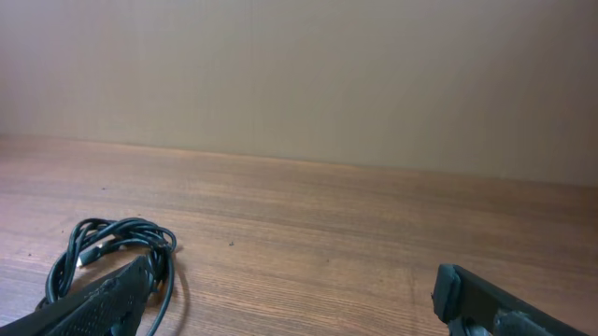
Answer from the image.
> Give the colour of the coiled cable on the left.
Black
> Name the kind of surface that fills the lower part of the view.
A brown wooden surface
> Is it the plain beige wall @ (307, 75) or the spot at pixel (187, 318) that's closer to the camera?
the spot at pixel (187, 318)
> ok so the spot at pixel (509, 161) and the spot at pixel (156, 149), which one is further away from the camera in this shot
the spot at pixel (156, 149)
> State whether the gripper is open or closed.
Open
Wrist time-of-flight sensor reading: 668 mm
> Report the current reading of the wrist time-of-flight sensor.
The wrist time-of-flight sensor reads 668 mm.
